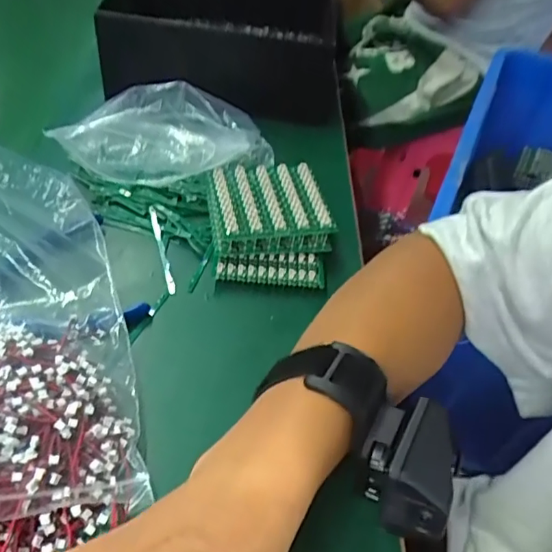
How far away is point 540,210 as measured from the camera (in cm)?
28.1

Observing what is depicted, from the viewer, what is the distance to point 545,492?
0.324m

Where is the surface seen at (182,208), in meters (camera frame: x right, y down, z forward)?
(-0.078, -0.056, 0.427)

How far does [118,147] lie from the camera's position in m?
0.466

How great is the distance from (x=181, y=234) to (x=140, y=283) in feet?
0.186

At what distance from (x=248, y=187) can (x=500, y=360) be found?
0.223 meters

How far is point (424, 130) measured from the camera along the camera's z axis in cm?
122.3

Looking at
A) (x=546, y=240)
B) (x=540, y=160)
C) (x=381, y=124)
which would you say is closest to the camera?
(x=546, y=240)

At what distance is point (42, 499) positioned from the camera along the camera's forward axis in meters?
0.239

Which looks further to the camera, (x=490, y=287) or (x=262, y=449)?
(x=490, y=287)

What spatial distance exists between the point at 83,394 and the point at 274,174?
234 millimetres

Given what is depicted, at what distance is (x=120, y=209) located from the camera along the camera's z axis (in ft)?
1.387

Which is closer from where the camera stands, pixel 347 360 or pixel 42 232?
pixel 347 360

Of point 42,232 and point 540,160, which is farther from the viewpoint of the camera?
point 540,160

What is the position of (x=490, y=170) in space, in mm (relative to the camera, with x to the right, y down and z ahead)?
(378, -187, 904)

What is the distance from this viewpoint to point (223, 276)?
0.374 meters

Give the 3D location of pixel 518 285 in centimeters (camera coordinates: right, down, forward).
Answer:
(13.4, 0.5, 28.2)

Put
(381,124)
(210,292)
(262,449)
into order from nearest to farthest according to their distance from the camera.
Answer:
1. (262,449)
2. (210,292)
3. (381,124)

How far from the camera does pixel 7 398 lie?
0.834 ft

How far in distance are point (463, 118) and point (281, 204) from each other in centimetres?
106.9

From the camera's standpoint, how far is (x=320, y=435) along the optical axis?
0.214 metres

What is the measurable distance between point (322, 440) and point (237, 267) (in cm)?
18.8
